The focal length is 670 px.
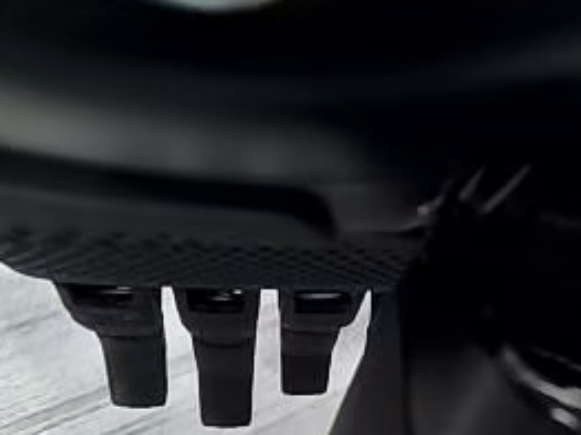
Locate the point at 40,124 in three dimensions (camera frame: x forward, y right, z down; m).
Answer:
(0.062, -0.021, -0.008)

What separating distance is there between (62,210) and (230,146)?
19 millimetres

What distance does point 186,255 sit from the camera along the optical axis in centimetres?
7.9

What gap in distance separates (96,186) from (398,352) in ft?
0.127

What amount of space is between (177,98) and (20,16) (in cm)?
1.3

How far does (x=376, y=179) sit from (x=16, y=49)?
0.032 m

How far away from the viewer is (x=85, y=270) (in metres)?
0.086

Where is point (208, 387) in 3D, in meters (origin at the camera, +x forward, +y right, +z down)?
(0.161, -0.020, 0.042)

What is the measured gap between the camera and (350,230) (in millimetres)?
72

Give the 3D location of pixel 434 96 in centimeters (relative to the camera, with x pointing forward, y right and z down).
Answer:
(5.9, 1.2, -1.0)

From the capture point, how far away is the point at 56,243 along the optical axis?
0.251ft

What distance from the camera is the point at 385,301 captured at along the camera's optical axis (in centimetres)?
8.5

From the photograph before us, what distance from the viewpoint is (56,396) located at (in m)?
0.591

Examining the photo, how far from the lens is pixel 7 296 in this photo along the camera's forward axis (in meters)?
0.637

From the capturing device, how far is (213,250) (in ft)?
0.258

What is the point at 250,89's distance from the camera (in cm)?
5.9
